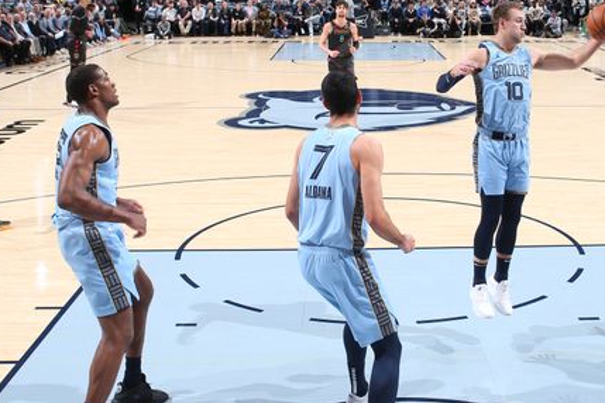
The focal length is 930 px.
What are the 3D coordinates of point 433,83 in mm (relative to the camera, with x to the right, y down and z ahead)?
(2346, -2105, 16469)

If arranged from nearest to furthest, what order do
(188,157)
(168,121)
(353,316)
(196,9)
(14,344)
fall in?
(353,316), (14,344), (188,157), (168,121), (196,9)

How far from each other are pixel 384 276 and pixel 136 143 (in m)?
5.87

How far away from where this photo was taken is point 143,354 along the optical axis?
16.8 ft

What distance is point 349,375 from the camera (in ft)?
15.5

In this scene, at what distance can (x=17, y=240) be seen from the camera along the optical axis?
7467 mm

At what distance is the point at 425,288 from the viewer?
6.09 meters

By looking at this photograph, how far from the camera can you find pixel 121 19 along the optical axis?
105ft

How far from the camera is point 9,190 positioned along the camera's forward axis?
911cm

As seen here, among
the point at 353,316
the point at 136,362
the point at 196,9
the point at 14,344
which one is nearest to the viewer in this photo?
the point at 353,316

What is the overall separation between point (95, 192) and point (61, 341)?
1610mm

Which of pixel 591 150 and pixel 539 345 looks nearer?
pixel 539 345

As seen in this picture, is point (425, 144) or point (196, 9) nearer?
point (425, 144)

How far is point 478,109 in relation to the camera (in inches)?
215

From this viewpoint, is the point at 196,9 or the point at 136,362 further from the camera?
the point at 196,9

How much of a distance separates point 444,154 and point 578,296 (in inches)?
184

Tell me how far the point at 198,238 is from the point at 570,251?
284 centimetres

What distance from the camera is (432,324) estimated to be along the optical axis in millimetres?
5448

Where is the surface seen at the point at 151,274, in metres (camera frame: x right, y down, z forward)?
(-1.02, 0.49, 6.53)

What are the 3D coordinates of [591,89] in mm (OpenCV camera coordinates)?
(5129, -1980, 16095)

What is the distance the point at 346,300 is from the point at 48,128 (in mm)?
9563

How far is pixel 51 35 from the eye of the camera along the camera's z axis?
74.8ft

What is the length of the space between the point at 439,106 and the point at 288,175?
5232 mm
